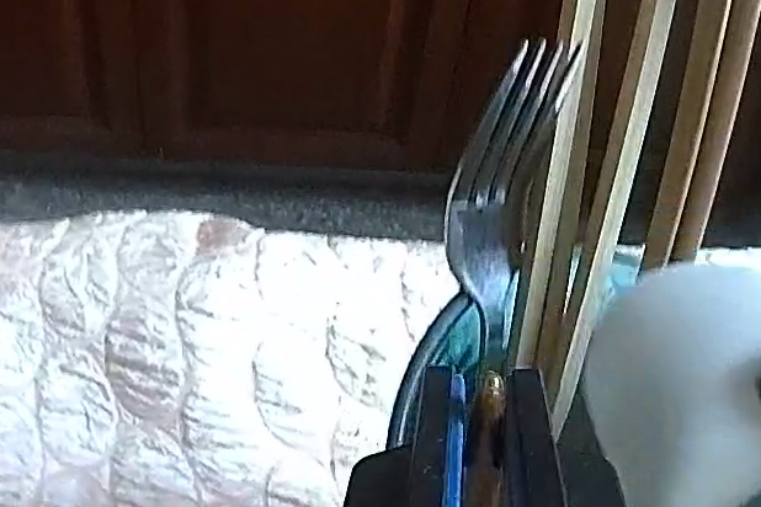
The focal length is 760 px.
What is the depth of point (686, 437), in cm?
14.7
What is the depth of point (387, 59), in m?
0.92
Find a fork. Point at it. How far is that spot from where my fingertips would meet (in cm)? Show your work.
Where the fingertips would meet: pixel (474, 413), depth ≈ 13.1 cm
Fork: pixel (503, 156), depth ≈ 16.7 cm
Ahead = object depth − fingertip depth = 16.7 − 13.1 = 3.6 cm
Right of the fingertips ≈ 0.6 cm
Down from the fingertips ≈ -4.8 cm
Distance = √(ahead² + right² + down²) = √(3.6² + 0.6² + (-4.8)²) = 6.0 cm
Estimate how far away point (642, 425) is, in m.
0.15
